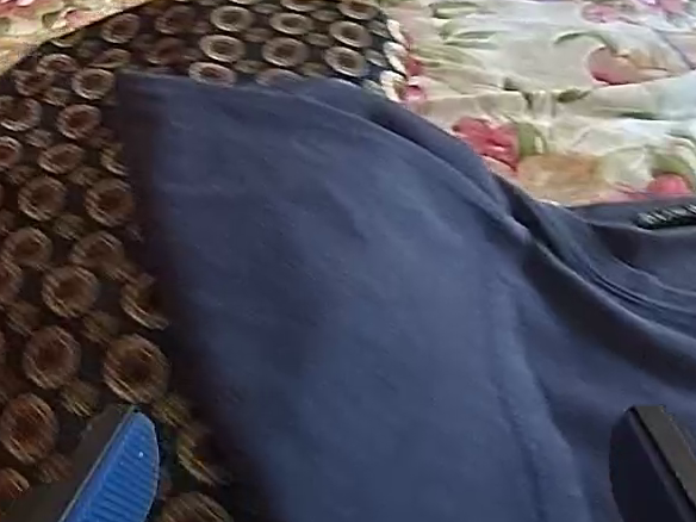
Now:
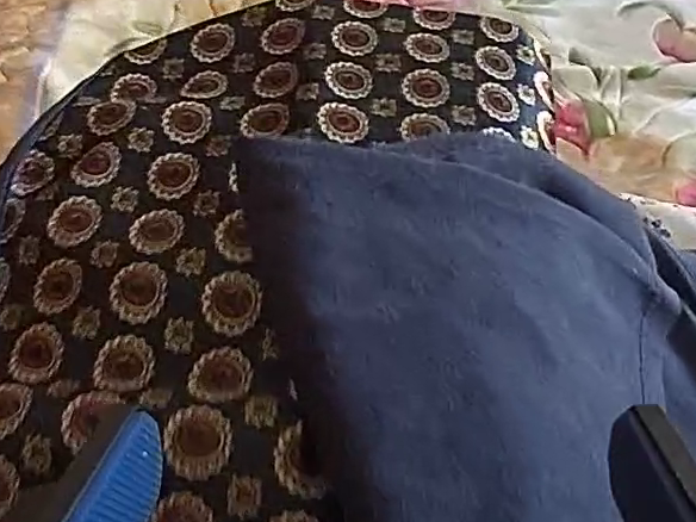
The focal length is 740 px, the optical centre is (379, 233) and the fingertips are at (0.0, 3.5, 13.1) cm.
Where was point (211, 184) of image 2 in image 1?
[110, 125]
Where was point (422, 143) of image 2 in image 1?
[270, 86]
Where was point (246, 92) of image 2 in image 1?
[141, 61]
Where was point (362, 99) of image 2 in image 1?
[232, 61]
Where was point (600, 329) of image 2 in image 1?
[441, 252]
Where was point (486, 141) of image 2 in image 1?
[327, 84]
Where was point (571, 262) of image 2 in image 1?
[406, 189]
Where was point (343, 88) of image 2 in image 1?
[216, 53]
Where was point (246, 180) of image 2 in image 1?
[123, 107]
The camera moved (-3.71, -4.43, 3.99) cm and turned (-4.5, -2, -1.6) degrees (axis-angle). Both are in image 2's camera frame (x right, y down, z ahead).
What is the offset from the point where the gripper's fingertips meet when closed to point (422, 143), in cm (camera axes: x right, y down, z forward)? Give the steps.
In image 1: (270, 86)
Lens distortion: small
Corrected for the turn = (270, 86) rotated by (4.5, 2, 1.6) degrees = (299, 23)
Parallax in x = 299 - 422 = -123 px
Pixels from centre = 299 - 379 = -80 px
Depth = (focal length * move right - pixels from centre * move ahead) / parallax = (740 * (-3.71) - (-80) * 3.99) / (-123) = (-2745.4 - (-319.2)) / (-123) = -2426.2 / (-123) = 19.7 cm
Right of the camera = (x - centre x) * depth / focal length = (422 - 379) * 19.7 / 740 = 1.1 cm
Down from the camera = (y - centre y) * depth / focal length = (143 - 233) * 19.7 / 740 = -2.4 cm
From the fingertips = (right, down, depth) - fingertips = (1.1, -2.4, 19.7) - (0.0, 3.5, 13.1) = (1.1, -5.9, 6.6) cm
Would closing now pinch that exact spot? no
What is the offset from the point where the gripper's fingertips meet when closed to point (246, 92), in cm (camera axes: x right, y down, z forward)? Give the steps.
In image 1: (141, 61)
Lens distortion: too large to triangulate
Estimated depth ~ 21.6 cm
Right of the camera = (x - centre x) * depth / focal length = (246 - 379) * 21.6 / 740 = -3.9 cm
Down from the camera = (y - centre y) * depth / focal length = (92 - 233) * 21.6 / 740 = -4.1 cm
From the fingertips = (right, down, depth) - fingertips = (-3.9, -4.1, 21.6) - (0.0, 3.5, 13.1) = (-3.9, -7.6, 8.5) cm
Would closing now pinch that exact spot? no
